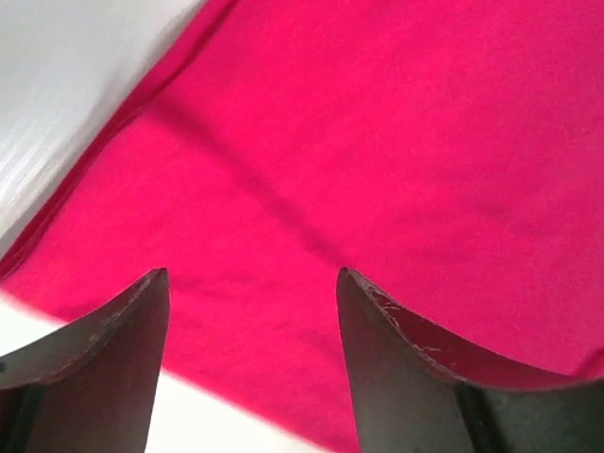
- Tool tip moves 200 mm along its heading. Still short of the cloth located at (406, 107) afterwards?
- no
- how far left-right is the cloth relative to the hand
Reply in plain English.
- Roughly 75 mm right.
